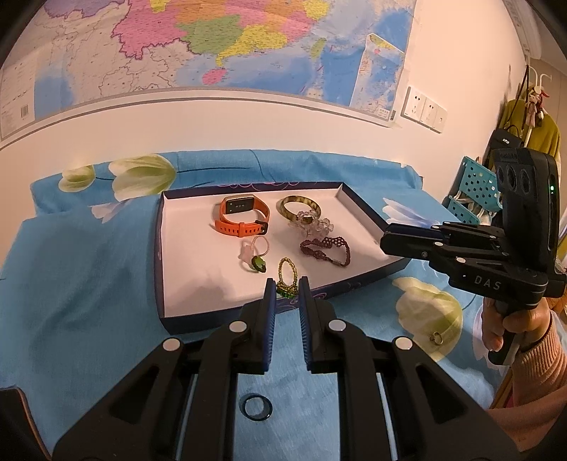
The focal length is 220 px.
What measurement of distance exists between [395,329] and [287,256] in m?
0.149

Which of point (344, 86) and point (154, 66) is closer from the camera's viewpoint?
point (154, 66)

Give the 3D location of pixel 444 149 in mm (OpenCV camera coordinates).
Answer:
(597, -295, 615)

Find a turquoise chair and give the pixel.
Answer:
(475, 192)

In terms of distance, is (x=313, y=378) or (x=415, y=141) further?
(x=415, y=141)

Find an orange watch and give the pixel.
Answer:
(241,216)

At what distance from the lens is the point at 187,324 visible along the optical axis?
14.6 centimetres

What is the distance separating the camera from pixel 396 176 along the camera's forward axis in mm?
550

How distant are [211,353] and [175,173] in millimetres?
335

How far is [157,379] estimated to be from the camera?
4.7cm

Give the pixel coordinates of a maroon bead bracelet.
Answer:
(324,250)

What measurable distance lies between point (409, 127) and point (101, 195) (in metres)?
0.731

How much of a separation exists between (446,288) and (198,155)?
0.446 metres

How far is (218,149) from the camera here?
13.97 inches

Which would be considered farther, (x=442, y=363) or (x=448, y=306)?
(x=448, y=306)

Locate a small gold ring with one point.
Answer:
[437, 339]

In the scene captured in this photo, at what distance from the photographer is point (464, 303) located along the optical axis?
229 millimetres

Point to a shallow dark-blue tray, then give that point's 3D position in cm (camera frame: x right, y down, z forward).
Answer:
(161, 270), at (-11.3, 3.8, 17.5)

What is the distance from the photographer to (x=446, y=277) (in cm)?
26.8

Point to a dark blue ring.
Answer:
[256, 408]

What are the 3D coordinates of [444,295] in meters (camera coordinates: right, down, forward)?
(0.225, 0.094, 0.237)

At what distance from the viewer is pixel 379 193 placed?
17.44 inches

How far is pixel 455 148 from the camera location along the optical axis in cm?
64.2
